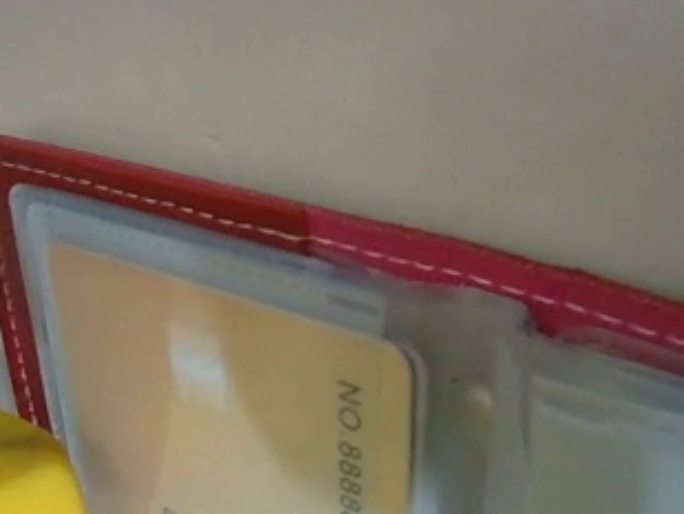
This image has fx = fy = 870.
Input: camera to point (570, 510) distance pls
(Unit: centimeters)
Output: 8.0
Input: please estimate depth for point (485, 435)
(Unit: centimeters)
Output: 8.3
Input: Guess how far point (71, 382) is from the lens. (Unit: centimeters)
Output: 12.2
Input: Are the camera and point (7, 34) separated by more than 9 centimeters?
Output: yep
Input: Can you estimate how far point (570, 510) is from point (640, 1) in centimeters?
Output: 4.3
Input: I want to know how far point (149, 506) is from the camera. (Unit: centimeters)
Output: 11.9
Input: How far away from the viewer does point (640, 1) sit in centimeters?
Output: 6.7
Input: What distance is there between point (71, 382) and point (149, 506) in centimeters?
Output: 2.1
